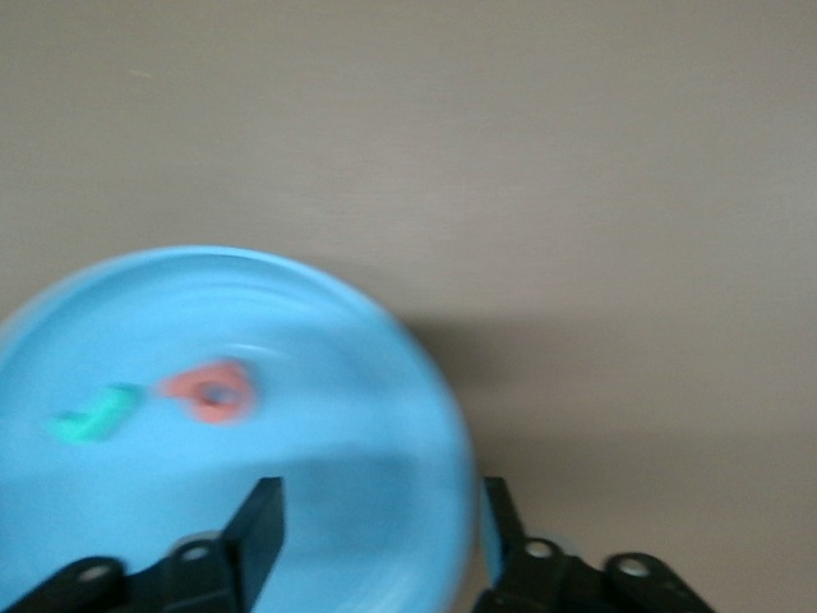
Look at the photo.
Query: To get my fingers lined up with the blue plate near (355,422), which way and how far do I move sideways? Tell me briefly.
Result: About 1.3 cm to the left, I think.
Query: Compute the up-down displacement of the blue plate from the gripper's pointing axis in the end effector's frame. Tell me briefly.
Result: Should be 1.3 cm up.
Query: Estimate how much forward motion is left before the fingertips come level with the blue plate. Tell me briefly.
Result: About 4.2 cm along the axis.
